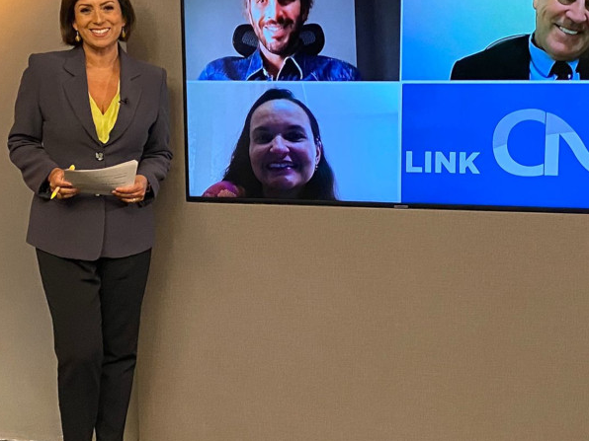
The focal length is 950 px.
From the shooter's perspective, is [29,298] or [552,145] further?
[29,298]

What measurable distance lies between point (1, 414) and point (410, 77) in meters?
2.01

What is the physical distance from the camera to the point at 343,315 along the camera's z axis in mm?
3206

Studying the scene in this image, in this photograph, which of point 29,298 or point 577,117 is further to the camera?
point 29,298

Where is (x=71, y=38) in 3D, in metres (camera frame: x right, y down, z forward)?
(-0.71, -0.58, 2.99)

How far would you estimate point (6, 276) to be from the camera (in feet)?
11.6

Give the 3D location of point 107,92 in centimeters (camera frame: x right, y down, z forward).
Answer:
(-59, -41, 298)

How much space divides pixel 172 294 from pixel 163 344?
0.19 meters

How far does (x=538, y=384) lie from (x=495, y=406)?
0.16 meters

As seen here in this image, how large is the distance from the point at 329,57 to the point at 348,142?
0.28 meters

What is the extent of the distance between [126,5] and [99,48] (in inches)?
6.5

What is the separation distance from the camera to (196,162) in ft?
10.5

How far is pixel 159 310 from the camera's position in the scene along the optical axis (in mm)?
3340

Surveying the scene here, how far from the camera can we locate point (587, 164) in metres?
2.93

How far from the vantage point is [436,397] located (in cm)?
319

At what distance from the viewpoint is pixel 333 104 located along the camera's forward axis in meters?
3.07

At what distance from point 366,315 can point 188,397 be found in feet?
2.37

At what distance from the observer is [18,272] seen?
353cm

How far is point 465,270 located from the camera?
3.09 metres

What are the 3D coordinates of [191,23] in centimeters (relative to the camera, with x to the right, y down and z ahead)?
(-34, -66, 313)
